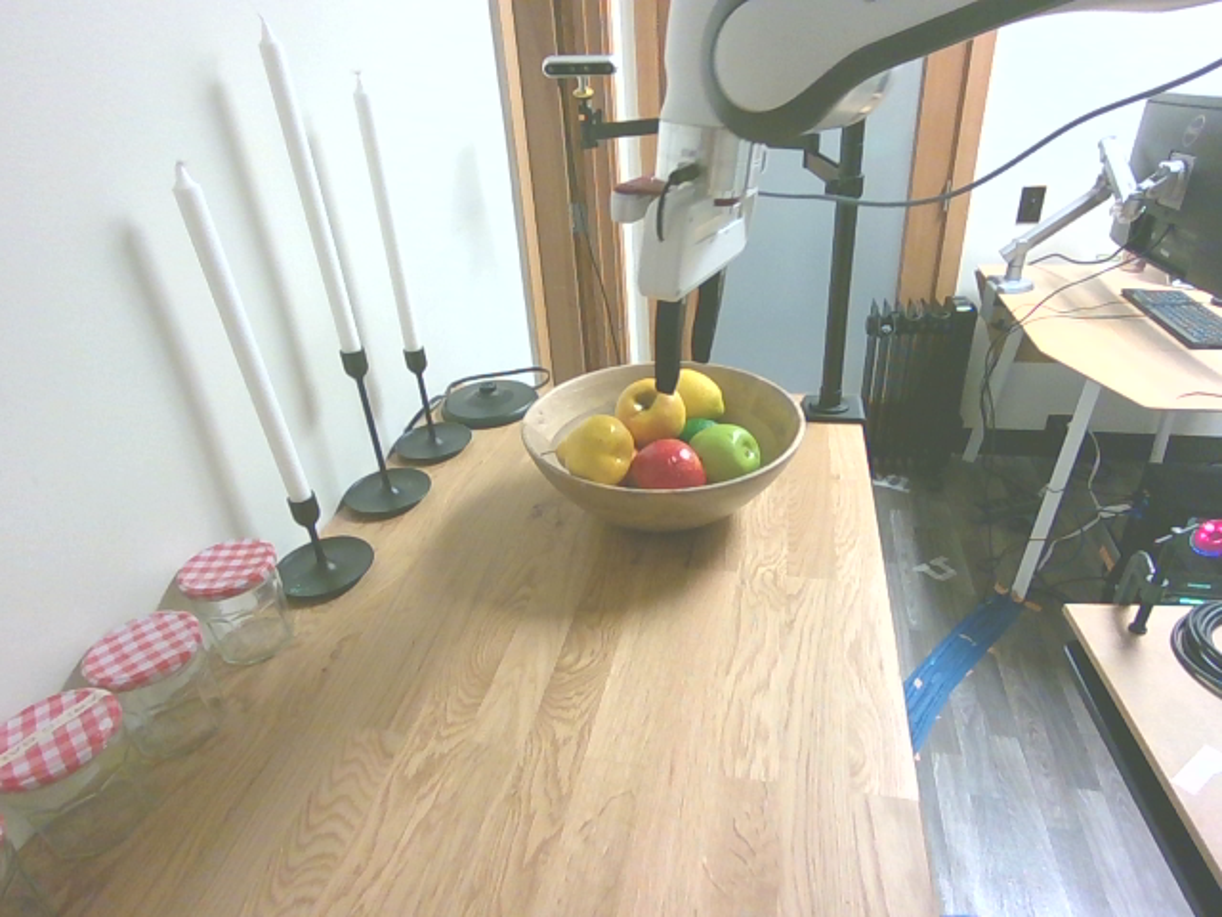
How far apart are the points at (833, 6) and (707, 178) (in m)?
0.177
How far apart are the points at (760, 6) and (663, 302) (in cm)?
23.6
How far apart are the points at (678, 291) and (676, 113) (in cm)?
13.8
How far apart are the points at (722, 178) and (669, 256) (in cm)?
8.3
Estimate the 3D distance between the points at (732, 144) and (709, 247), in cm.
8.4
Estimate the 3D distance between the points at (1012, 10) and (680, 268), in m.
0.259
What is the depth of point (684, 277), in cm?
60.0
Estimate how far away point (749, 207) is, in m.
0.716
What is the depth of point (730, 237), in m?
0.690
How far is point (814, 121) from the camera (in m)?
0.480
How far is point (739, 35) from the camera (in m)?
0.459
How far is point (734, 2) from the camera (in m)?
0.460
